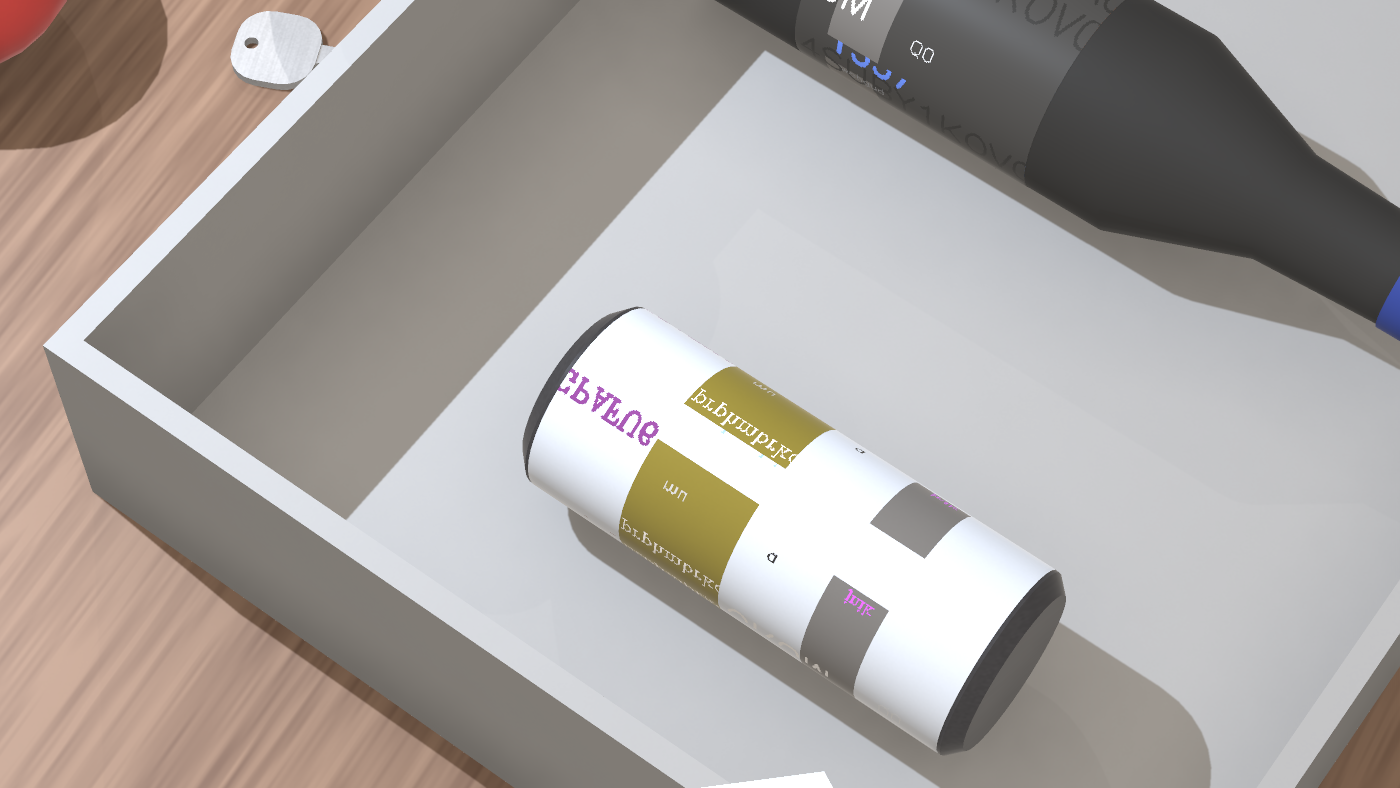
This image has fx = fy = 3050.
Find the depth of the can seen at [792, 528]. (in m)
About 0.733 m.
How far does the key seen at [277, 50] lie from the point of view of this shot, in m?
About 0.863 m.
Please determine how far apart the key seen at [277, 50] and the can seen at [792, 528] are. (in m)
About 0.232 m.
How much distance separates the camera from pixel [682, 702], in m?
About 0.765 m.
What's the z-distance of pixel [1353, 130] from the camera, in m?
About 0.854 m.
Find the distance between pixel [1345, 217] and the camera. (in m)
About 0.786 m.
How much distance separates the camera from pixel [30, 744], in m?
About 0.760 m.
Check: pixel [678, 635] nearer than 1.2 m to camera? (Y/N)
Y.
